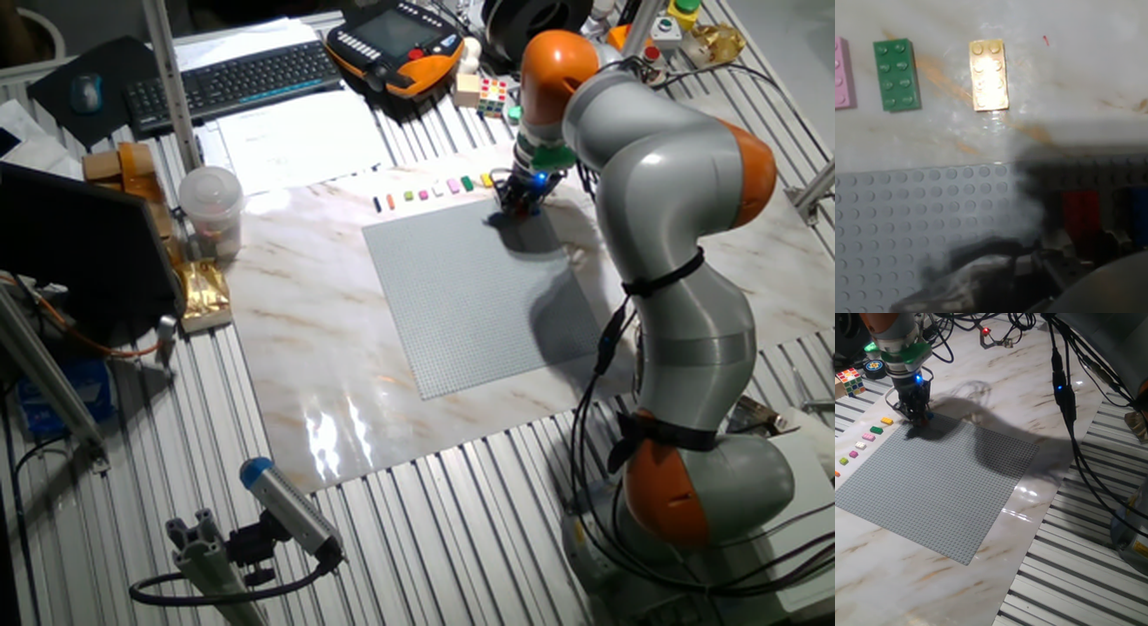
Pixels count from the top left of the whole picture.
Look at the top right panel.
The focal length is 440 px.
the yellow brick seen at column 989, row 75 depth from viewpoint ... 205 mm.
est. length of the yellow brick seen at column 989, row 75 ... 33 mm.
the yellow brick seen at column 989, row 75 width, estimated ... 16 mm.
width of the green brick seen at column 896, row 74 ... 17 mm.
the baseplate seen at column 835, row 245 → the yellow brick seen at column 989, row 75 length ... 111 mm.
